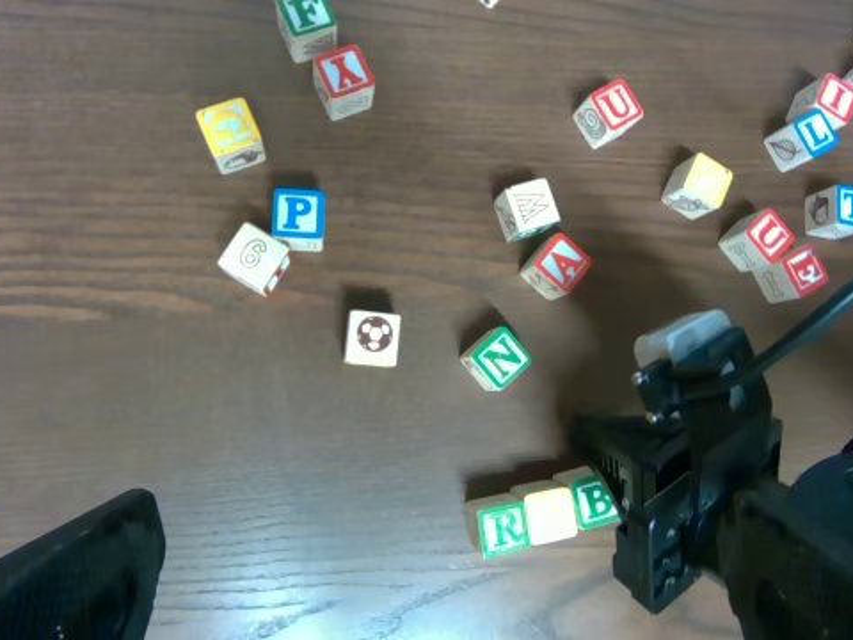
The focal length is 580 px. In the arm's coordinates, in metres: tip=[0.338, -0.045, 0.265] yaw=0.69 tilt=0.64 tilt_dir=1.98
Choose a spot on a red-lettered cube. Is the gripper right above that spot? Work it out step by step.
Red-lettered cube: at (557, 267)
Where the gripper would land: (346, 442)
Gap right in the picture ≈ 0.126 m
Gap up in the picture ≈ 0.110 m
Picture right, in the arm's axes = (cos(yaw), sin(yaw)) = (cos(0.69), sin(0.69)) = (0.771, 0.637)
Picture up, in the arm's axes = (-sin(yaw), cos(yaw)) = (-0.637, 0.771)
Move = gap right × picture right + gap up × picture up = 0.126 × (0.771, 0.637) + 0.110 × (-0.637, 0.771) = (0.027, 0.165) m
Goal = tip + move = (0.338, -0.045) + (0.027, 0.165) = (0.365, 0.120) m
Distance to move = √(0.027² + 0.165²) = 0.167 m
Lined up (within 0.02 m)? 0.167 ≥ 0.02, so no
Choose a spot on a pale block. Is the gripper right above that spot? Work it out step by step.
Pale block: at (548, 500)
Where the gripper would land: (346, 442)
Gap right in the picture ≈ 0.118 m
Gap up in the picture ≈ -0.033 m
Picture right, in the arm's axes = (cos(yaw), sin(yaw)) = (cos(0.69), sin(0.69)) = (0.771, 0.637)
Picture up, in the arm's axes = (-sin(yaw), cos(yaw)) = (-0.637, 0.771)
Move = gap right × picture right + gap up × picture up = 0.118 × (0.771, 0.637) + (-0.033) × (-0.637, 0.771) = (0.112, 0.050) m
Goal = tip + move = (0.338, -0.045) + (0.112, 0.050) = (0.450, 0.005) m
Distance to move = √(0.112² + 0.050²) = 0.123 m
Lined up (within 0.02 m)? 0.123 ≥ 0.02, so no
